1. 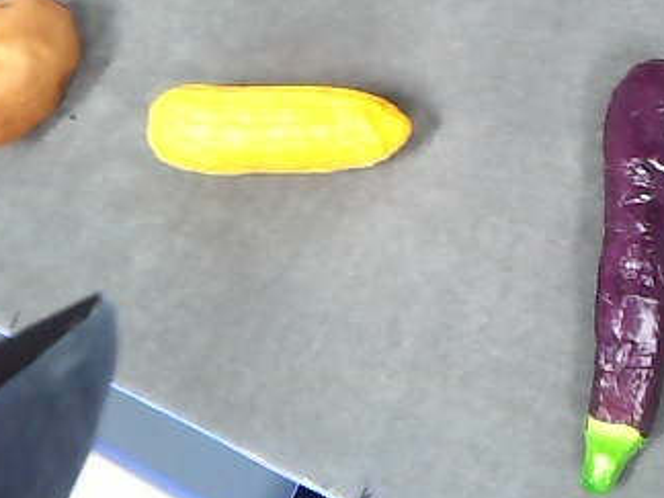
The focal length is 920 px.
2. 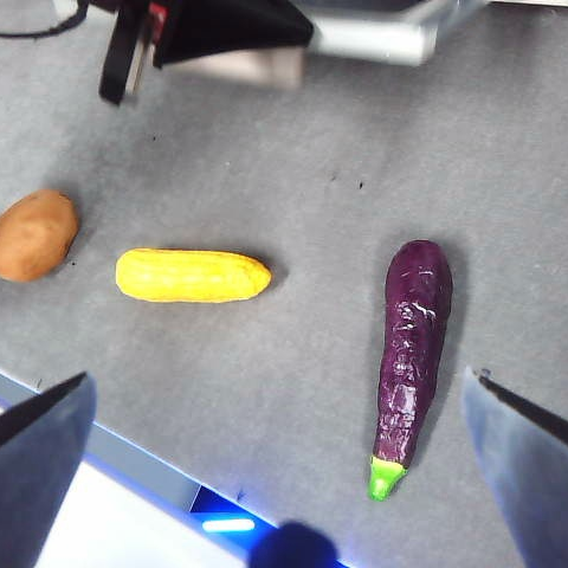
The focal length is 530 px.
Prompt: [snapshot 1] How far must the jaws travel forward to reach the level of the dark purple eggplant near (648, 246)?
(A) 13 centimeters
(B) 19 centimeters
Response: B

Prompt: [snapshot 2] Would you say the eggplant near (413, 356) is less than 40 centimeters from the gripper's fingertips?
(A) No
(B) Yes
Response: B

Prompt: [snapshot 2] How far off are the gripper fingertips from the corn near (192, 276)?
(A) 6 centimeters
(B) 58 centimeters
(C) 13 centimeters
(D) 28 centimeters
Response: D

